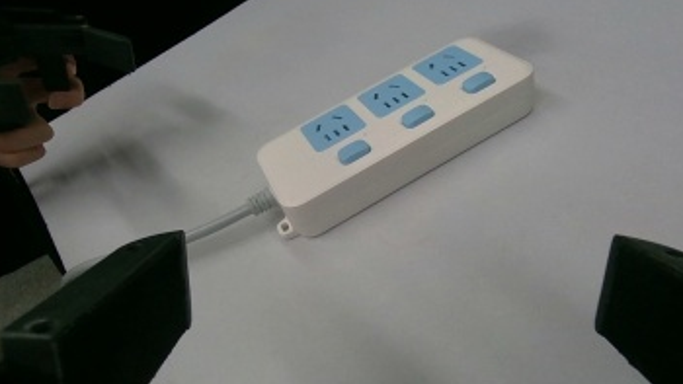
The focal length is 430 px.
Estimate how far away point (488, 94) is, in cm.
23.9
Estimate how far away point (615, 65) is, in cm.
26.4
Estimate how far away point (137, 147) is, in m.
0.40
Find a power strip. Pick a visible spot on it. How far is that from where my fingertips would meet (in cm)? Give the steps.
Where the fingertips would meet: pixel (382, 237), depth ≈ 11.2 cm
Power strip: pixel (399, 129), depth ≈ 24.2 cm
Forward = object depth − fingertip depth = 24.2 − 11.2 = 13.0 cm
Right of the fingertips ≈ 2.0 cm
Down from the fingertips ≈ -5.4 cm
Total distance = √(forward² + right² + down²) = √(13.0² + 2.0² + (-5.4)²) = 14.2 cm
